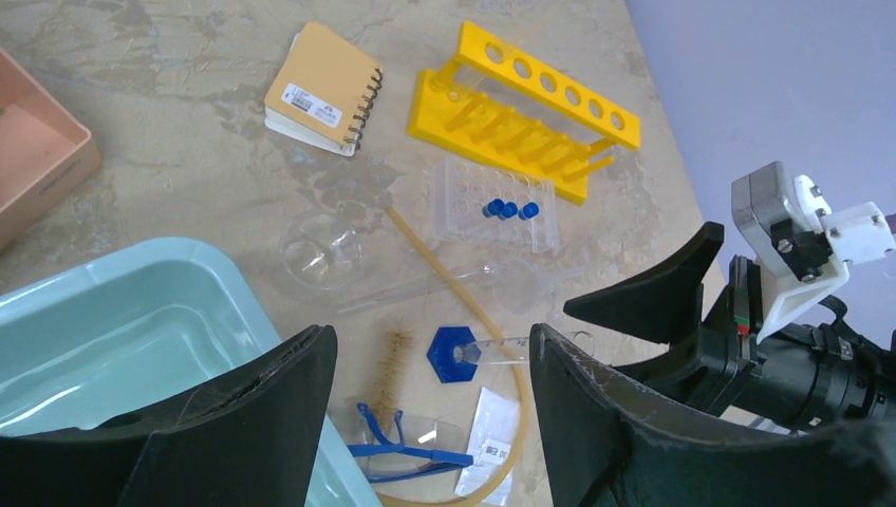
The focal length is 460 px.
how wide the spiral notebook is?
Roughly 8.4 centimeters
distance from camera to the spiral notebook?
Roughly 41.0 centimeters
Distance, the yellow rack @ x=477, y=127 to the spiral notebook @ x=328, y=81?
Roughly 16.0 centimeters
